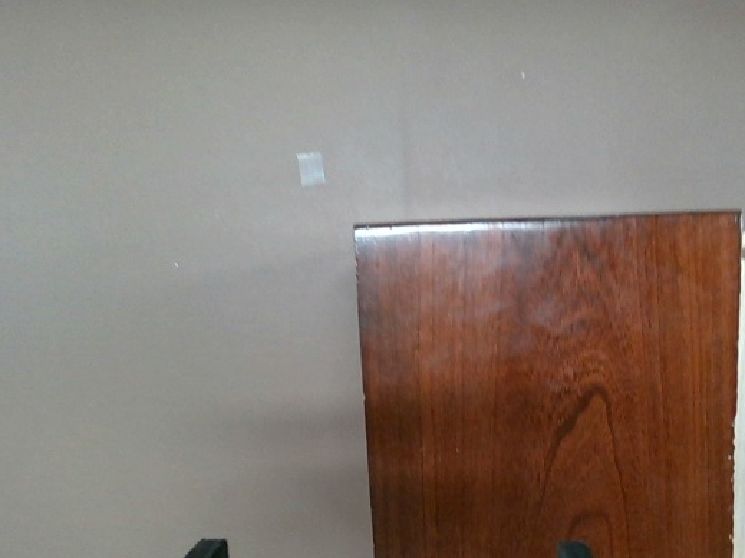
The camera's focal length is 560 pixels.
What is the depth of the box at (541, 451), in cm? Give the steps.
Actual span ≈ 25.2 cm
Edge pixels: (367, 458), (732, 444)
Span in pixels = √((732 - 367)² + (458 - 444)²) = 365 px
Depth = focal length · actual span / span in pixels = 560 · 25.2 / 365 = 38.7 cm
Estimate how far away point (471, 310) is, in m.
0.367
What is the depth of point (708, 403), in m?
0.380
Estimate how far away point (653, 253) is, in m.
0.367
